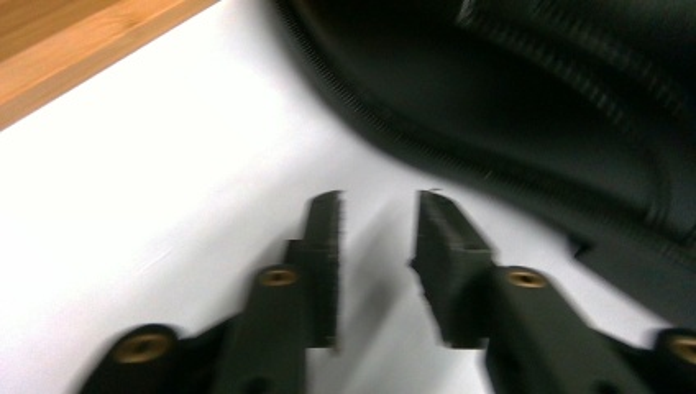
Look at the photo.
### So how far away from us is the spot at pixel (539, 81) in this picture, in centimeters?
11.2 cm

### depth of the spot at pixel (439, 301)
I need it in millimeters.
83 mm

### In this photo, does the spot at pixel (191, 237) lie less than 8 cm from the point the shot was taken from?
no

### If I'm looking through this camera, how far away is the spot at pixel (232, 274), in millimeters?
130 mm

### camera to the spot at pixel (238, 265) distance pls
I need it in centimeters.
13.1 cm

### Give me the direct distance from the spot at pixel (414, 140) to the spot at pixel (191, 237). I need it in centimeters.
9.4 cm

